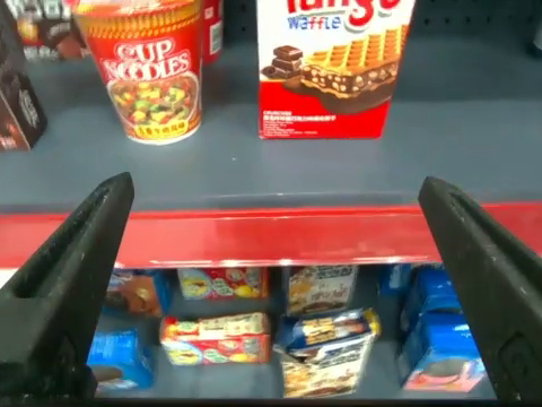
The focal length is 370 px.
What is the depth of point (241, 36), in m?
0.417
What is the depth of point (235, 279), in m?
0.575
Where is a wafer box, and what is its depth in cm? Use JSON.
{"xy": [331, 68], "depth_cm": 25.1}
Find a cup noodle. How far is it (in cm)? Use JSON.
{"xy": [145, 68], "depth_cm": 24.4}
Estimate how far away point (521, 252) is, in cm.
8.9
